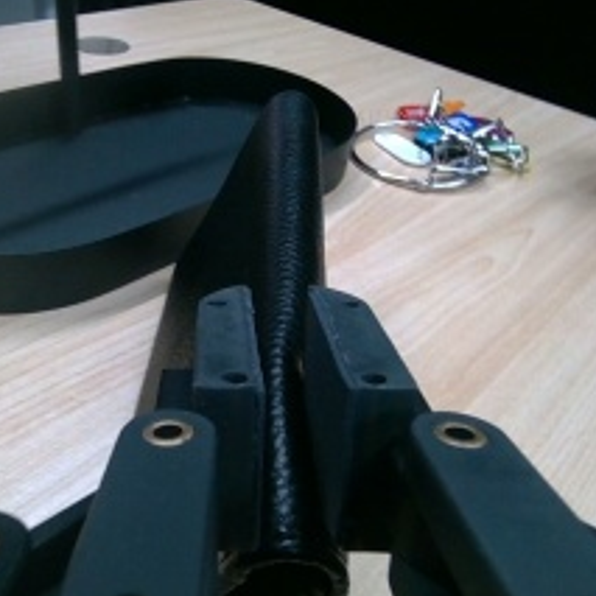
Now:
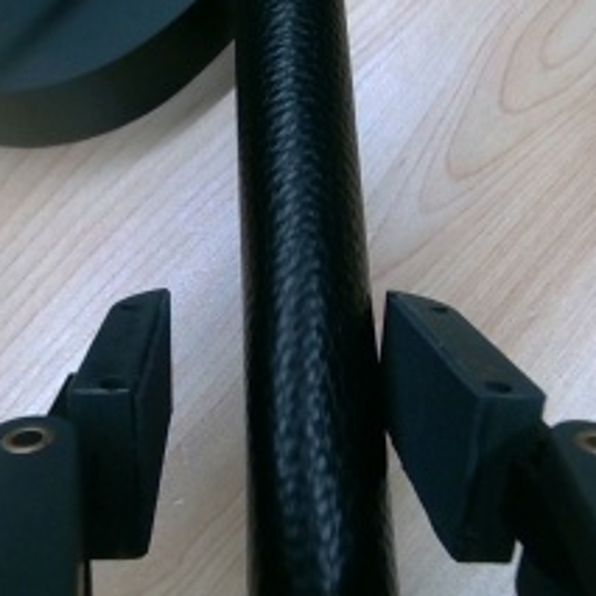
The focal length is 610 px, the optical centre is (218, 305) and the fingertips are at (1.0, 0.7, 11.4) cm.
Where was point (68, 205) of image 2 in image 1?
out of view
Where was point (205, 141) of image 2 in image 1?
[107, 334]
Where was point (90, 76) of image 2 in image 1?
[38, 258]
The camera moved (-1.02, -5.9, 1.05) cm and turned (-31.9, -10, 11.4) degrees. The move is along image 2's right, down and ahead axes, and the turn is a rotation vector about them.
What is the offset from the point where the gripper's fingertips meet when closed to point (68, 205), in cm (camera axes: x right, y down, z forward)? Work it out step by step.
In image 1: out of view, so can't triangulate
Depth by eye ~ 21.0 cm
Right of the camera = (x - centre x) * depth / focal length = (68 - 218) * 21.0 / 610 = -5.2 cm
Down from the camera = (y - centre y) * depth / focal length = (205 - 305) * 21.0 / 610 = -3.4 cm
Offset = (right, down, depth) - fingertips = (-5.2, -3.4, 21.0) - (1.0, 0.7, 11.4) = (-6.2, -4.1, 9.6) cm
Would the fingertips close on that exact spot? no
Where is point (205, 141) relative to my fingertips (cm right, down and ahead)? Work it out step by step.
In image 1: (107, 334)
Lens distortion: small
Corrected for the turn = (107, 334) rotated by (31.9, 10, -11.4) degrees = (181, -17)
Parallax in y = -17 - 141 = -158 px
Pixels from centre = -17 - 305 = -322 px
Depth = (focal length * move down - pixels from centre * move ahead) / parallax = (610 * (-5.9) - (-322) * 1.05) / (-158) = (-3599 - (-338.1)) / (-158) = -3260.9 / (-158) = 20.6 cm
Right of the camera = (x - centre x) * depth / focal length = (205 - 218) * 20.6 / 610 = -0.4 cm
Down from the camera = (y - centre y) * depth / focal length = (141 - 305) * 20.6 / 610 = -5.5 cm
Offset = (right, down, depth) - fingertips = (-0.4, -5.5, 20.6) - (1.0, 0.7, 11.4) = (-1.4, -6.2, 9.2) cm
Would the fingertips close on that exact spot? no
